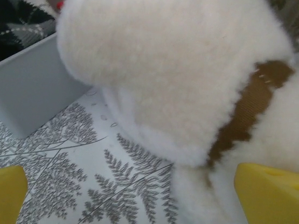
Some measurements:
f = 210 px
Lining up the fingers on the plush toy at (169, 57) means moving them 1 inch right and 2 inches up.
